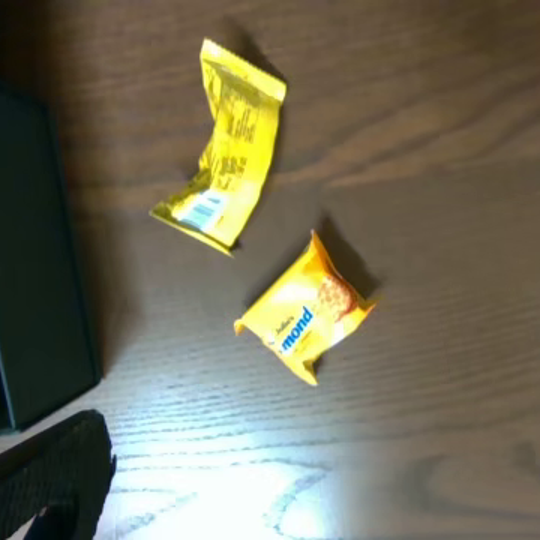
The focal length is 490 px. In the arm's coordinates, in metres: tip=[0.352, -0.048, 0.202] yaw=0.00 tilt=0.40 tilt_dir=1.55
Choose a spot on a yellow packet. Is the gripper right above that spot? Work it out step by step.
Yellow packet: pixel (209, 210)
Spot straight below the gripper: (337, 318)
Error right in the image ≈ -0.071 m
Error up in the image ≈ 0.061 m
Image right, in the arm's axes = (cos(yaw), sin(yaw)) = (cos(0.00), sin(0.00)) = (1.000, 0.000)
Image up, in the arm's axes = (-sin(yaw), cos(yaw)) = (0.000, 1.000)
Move = error right × image right + error up × image up = -0.071 × (1.000, 0.000) + 0.061 × (0.000, 1.000) = (-0.071, 0.061) m
Goal = tip + move = (0.352, -0.048) + (-0.071, 0.061) = (0.281, 0.013) m
Length of the move = √((-0.071)² + 0.061²) = 0.094 m
Lined up (within 0.02 m)? 0.094 ≥ 0.02, so no
